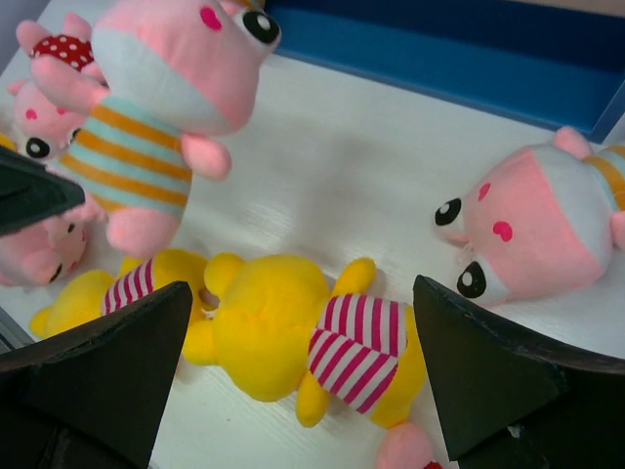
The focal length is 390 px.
How much farther into the scene does the surface at [231, 193] lie than the surface at [96, 174] in inches? Number only.
7.5

How much farther into the scene does the surface at [494, 15] lie than the surface at [54, 344] in inches? Number only.
11.4

How much farther into the scene does the surface at [93, 267] lie than the surface at [608, 293] in inches? Number only.
7.0

Tell me the distance between the surface at [54, 344] and the surface at [231, 193]. Use inches. Number only.
14.0

What is the distance between the camera and the surface at [89, 156] in inches? Number only.
9.5

